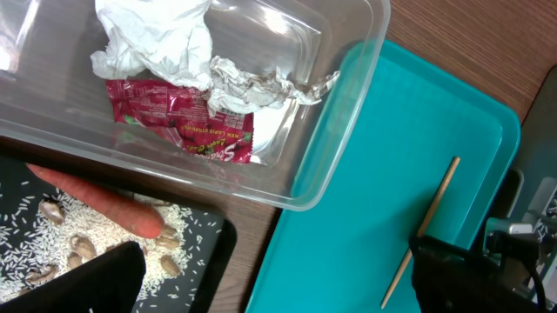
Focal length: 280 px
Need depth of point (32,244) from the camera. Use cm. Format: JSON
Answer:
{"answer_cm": 27.4}
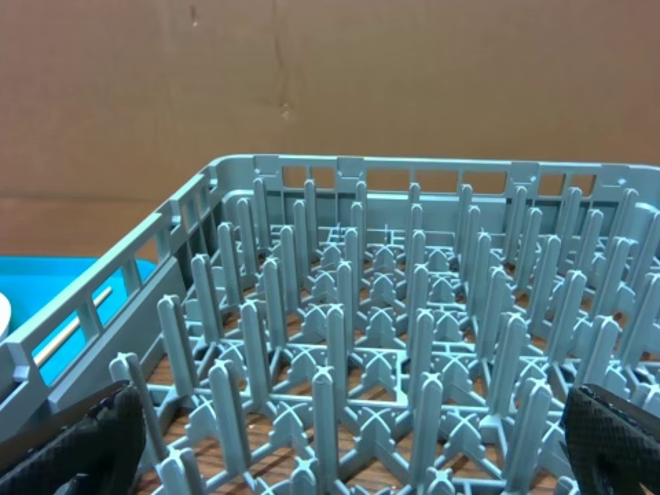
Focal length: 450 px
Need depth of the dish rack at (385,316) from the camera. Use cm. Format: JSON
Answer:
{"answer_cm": 35.4}
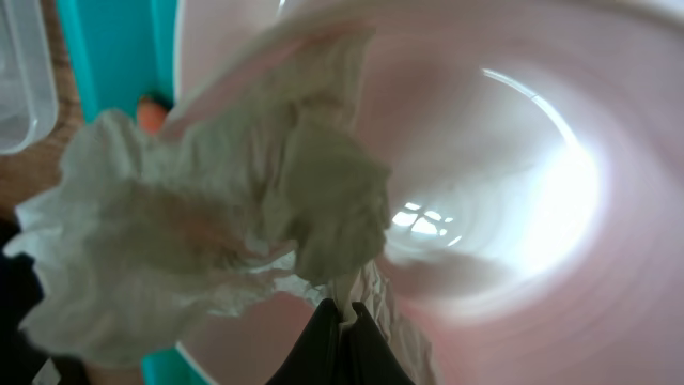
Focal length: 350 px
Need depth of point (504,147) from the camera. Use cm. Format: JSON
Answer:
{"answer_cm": 9.4}
